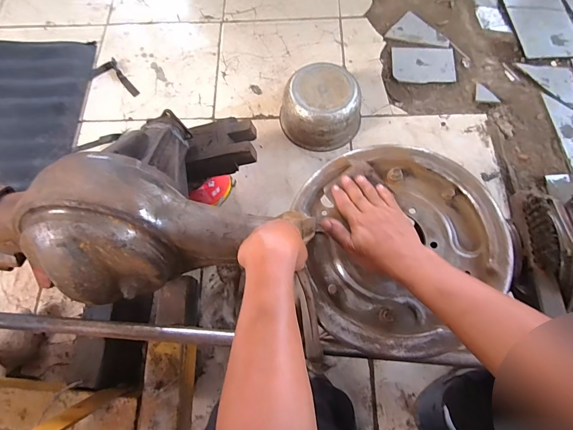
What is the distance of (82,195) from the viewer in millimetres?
432

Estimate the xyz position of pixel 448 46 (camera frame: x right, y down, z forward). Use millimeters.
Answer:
(514, -533, 1045)

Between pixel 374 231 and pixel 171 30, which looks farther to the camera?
pixel 171 30

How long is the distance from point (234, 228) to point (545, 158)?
894 mm

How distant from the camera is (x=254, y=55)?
106.3 centimetres

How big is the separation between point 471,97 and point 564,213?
2.119 ft

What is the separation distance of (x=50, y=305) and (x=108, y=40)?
851 mm

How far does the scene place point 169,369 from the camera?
23.72 inches

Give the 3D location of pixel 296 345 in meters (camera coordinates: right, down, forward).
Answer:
(0.010, 0.125, 0.318)

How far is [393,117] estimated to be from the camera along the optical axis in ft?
3.165

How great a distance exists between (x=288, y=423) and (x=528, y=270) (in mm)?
397

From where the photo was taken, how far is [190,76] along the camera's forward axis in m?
1.037

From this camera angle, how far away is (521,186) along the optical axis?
866 mm

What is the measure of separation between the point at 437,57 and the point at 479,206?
755 millimetres

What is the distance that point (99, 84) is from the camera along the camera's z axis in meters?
1.029

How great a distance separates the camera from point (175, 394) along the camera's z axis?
0.581 metres

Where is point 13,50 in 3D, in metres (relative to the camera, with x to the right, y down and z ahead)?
(-0.853, -0.513, 1.030)

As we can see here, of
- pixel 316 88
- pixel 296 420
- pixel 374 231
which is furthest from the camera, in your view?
pixel 316 88

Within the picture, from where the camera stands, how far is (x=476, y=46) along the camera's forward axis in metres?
1.047

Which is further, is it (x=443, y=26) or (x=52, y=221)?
(x=443, y=26)

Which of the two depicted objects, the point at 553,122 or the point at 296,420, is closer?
the point at 296,420

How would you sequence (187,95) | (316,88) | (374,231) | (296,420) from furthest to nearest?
(187,95) → (316,88) → (374,231) → (296,420)

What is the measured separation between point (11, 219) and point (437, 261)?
0.579 metres
